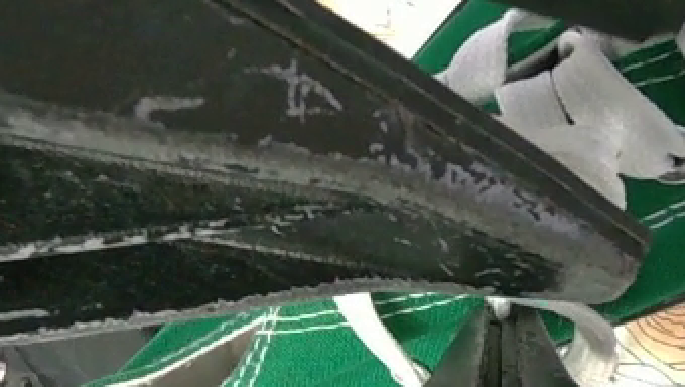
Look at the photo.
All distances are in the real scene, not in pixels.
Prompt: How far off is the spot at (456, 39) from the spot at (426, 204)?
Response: 3.8 inches.

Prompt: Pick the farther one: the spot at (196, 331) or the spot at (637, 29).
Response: The spot at (196, 331).

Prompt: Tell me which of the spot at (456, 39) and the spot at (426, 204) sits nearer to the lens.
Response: The spot at (426, 204).

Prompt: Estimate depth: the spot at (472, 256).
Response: 4.0 inches.

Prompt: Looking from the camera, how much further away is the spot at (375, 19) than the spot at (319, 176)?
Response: 6.7 inches.

